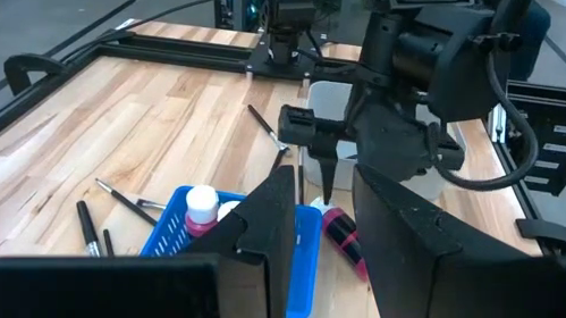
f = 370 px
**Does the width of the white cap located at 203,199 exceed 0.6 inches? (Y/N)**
Y

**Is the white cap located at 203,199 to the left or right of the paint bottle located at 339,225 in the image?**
left

